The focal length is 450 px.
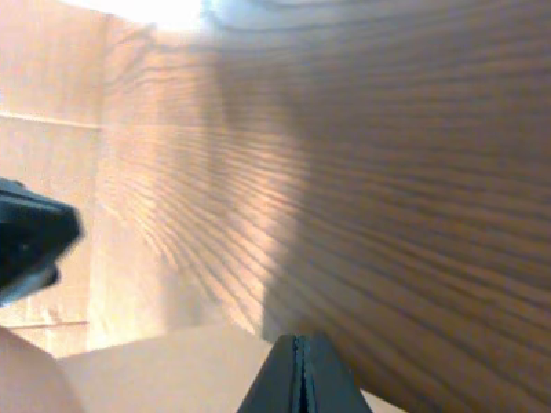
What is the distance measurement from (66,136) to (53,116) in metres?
0.042

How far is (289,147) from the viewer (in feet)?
0.884

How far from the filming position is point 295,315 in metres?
0.259

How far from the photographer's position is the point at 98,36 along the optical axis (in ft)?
2.779

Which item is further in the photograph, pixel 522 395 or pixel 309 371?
pixel 522 395

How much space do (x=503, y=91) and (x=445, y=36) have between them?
1.47 inches

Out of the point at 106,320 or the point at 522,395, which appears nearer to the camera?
the point at 522,395

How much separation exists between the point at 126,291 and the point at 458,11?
569 millimetres

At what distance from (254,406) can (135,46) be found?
0.639 meters

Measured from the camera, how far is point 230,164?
1.122ft

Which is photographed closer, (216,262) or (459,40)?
(459,40)

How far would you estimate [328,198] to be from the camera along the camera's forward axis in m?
0.235

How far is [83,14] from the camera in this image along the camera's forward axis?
83.2cm

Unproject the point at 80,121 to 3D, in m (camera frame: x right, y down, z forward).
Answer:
(-0.362, -0.159, 0.857)

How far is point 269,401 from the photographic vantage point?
0.225 ft

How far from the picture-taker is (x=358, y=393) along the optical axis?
0.069m

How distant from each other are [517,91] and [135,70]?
0.565 meters

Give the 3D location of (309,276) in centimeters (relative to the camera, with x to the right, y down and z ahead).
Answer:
(1.9, 3.8, 24.8)

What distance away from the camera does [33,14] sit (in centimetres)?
80.3

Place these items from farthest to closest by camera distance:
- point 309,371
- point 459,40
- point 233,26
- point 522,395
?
point 233,26 → point 459,40 → point 522,395 → point 309,371

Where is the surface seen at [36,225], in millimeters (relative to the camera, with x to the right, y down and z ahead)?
(-105, 8, 204)

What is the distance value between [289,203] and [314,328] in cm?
7.4

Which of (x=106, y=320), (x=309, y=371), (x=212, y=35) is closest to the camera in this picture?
(x=309, y=371)
